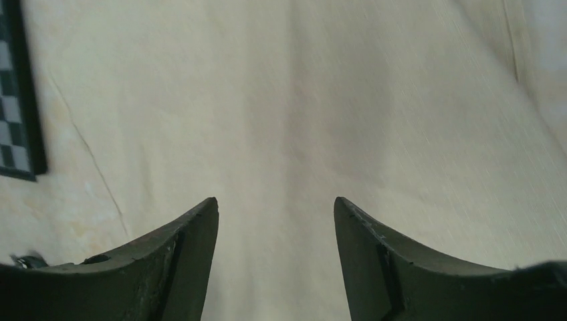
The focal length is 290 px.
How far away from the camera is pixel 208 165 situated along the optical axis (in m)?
0.309

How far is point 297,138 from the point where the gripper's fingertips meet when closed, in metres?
0.122

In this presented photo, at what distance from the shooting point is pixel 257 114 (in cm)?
27.5

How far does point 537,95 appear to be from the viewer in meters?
0.188

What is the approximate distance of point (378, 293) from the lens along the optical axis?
0.083 metres

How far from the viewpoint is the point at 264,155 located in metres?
0.279

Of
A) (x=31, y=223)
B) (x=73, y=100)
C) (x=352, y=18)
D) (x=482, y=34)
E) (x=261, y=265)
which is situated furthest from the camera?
(x=31, y=223)

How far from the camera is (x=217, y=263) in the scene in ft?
1.078

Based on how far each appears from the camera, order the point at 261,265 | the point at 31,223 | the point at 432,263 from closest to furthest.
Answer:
the point at 432,263 < the point at 261,265 < the point at 31,223

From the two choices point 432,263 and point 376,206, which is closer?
point 432,263

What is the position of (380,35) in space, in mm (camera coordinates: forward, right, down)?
(220, 74, -97)

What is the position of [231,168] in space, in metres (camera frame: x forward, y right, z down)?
(0.298, -0.053, 0.007)

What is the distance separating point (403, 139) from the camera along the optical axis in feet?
0.741

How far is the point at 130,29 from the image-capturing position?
0.322 meters

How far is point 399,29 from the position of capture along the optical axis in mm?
214

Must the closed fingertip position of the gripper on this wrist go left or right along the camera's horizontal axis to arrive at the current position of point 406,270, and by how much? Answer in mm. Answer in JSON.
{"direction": "right", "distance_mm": 32}

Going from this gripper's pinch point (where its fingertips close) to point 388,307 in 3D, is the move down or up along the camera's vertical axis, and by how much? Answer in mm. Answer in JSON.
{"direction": "down", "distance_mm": 18}

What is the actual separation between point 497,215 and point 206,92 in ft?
0.895

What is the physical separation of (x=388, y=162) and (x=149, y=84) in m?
0.267

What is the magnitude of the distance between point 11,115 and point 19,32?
0.382 ft

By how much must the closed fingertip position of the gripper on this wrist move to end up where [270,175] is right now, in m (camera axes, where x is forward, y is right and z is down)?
(0.131, -0.009, -0.008)

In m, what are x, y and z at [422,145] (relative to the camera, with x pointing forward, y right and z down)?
(0.221, 0.106, -0.013)

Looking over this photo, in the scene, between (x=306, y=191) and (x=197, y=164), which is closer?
(x=306, y=191)

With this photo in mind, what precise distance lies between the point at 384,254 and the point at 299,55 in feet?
0.676

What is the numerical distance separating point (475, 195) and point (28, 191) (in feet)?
2.044

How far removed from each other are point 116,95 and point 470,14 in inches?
14.44

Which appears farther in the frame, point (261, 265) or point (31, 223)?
point (31, 223)
